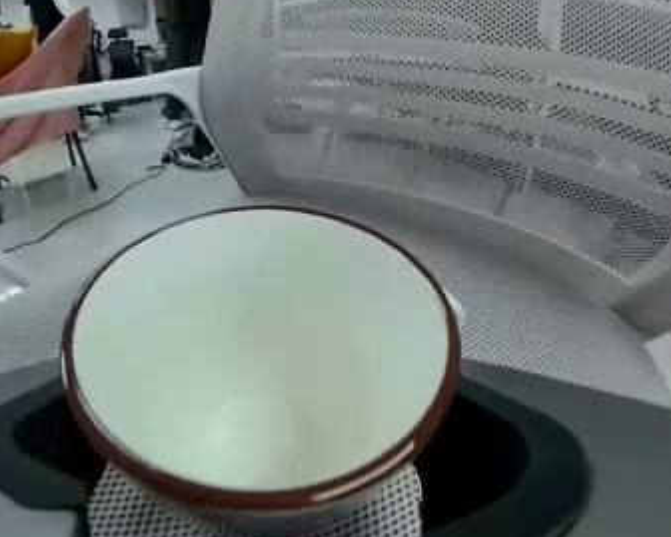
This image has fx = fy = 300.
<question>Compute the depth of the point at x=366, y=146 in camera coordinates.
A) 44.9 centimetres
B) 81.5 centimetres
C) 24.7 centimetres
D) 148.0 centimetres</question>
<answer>C) 24.7 centimetres</answer>
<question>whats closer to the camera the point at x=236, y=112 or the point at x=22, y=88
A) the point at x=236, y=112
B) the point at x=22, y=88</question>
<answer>A) the point at x=236, y=112</answer>
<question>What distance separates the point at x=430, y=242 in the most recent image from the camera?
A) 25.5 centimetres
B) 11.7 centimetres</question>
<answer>A) 25.5 centimetres</answer>
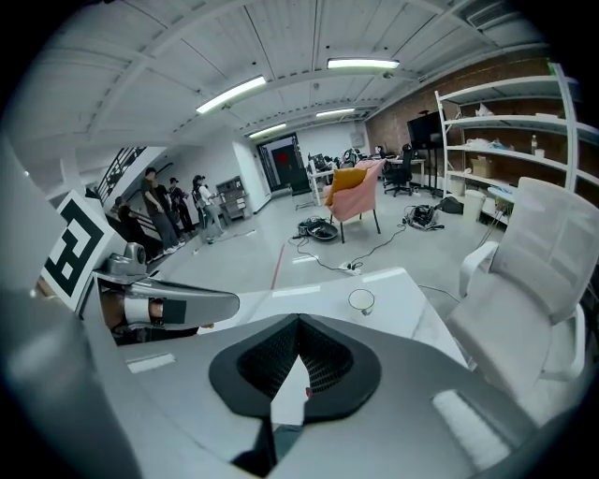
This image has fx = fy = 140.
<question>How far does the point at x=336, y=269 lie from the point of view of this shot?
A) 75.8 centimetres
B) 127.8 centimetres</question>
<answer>B) 127.8 centimetres</answer>
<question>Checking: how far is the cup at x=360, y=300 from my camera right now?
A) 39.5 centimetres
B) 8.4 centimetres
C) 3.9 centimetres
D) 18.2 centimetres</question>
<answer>A) 39.5 centimetres</answer>
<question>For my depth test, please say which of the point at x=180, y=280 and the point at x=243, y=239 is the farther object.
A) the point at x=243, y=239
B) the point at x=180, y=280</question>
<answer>A) the point at x=243, y=239</answer>
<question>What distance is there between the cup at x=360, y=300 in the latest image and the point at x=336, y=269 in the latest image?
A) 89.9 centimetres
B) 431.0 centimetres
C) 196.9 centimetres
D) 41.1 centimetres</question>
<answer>A) 89.9 centimetres</answer>
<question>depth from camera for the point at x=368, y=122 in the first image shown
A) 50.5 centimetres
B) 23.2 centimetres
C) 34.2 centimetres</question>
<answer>B) 23.2 centimetres</answer>
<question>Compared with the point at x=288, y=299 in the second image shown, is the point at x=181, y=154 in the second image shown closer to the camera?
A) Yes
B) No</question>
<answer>B) No</answer>
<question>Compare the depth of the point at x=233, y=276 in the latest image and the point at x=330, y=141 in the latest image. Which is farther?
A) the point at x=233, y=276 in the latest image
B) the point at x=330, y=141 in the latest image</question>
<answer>B) the point at x=330, y=141 in the latest image</answer>
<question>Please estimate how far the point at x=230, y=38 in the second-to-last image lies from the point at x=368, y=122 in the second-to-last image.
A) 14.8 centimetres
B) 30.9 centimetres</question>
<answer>A) 14.8 centimetres</answer>
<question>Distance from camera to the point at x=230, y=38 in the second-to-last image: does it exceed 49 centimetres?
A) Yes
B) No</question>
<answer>B) No</answer>
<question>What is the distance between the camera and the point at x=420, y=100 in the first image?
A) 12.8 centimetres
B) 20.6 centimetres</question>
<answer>B) 20.6 centimetres</answer>
